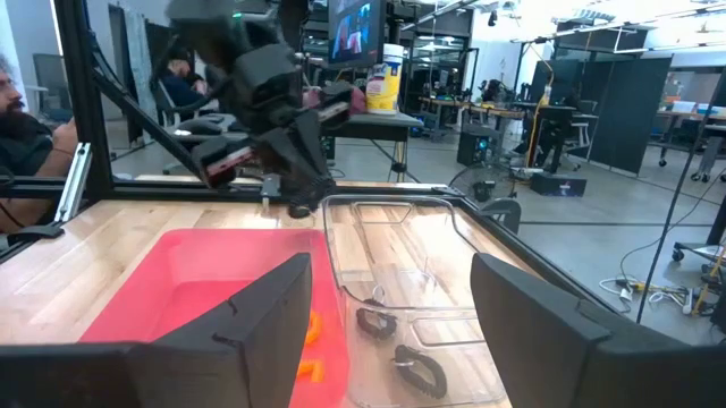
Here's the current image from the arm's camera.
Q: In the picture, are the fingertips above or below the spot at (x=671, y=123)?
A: below
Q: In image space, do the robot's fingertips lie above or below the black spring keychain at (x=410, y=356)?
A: above
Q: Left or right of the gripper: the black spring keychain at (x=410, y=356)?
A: right
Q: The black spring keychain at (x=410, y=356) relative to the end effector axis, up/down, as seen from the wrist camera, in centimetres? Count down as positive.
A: 21.0
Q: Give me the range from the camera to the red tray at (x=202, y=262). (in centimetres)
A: 44.3
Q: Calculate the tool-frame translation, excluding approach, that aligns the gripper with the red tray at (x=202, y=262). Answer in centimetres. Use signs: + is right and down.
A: [-20.1, 16.4]
